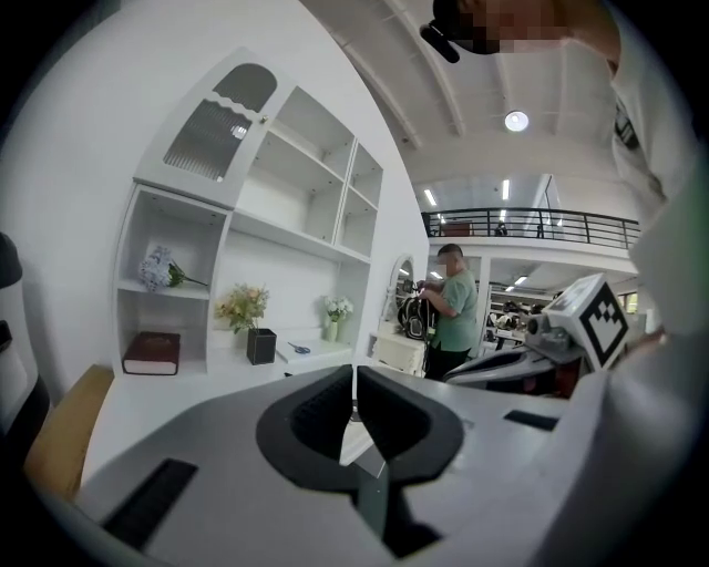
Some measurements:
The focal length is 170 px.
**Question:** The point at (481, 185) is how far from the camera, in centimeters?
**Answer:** 372.0 cm.

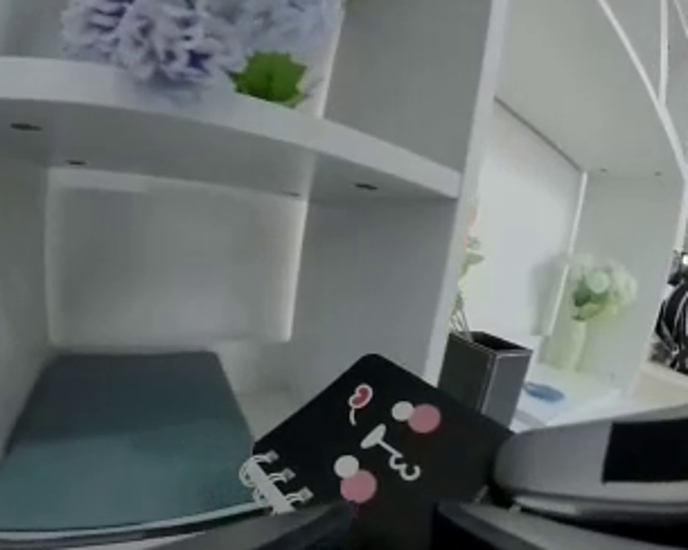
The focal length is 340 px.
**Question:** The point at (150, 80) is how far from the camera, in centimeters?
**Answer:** 10.1 cm.

